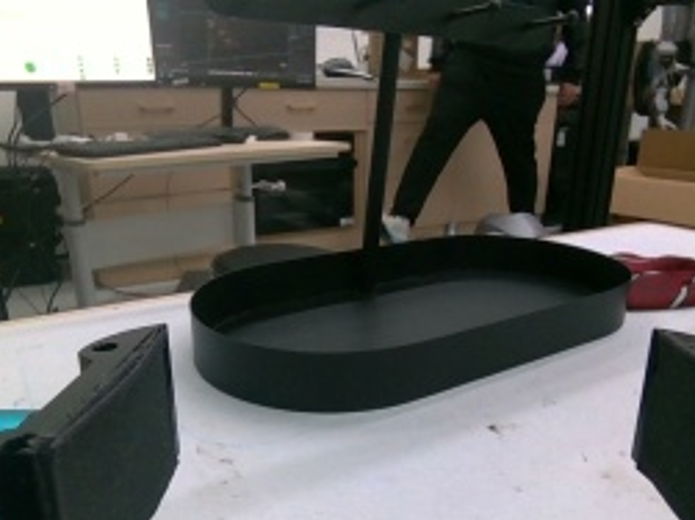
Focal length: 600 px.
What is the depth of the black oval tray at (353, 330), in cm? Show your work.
Real span ≈ 25.1 cm
Opposite edges: (194, 353), (624, 292)
Span in the image = √((624 - 194)² + (353 - 292)²) = 434 px
Distance = focal length · real span / span in the image = 600 · 25.1 / 434 = 34.7 cm
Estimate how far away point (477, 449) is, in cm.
25.3
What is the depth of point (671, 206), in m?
1.653
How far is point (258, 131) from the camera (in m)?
1.904
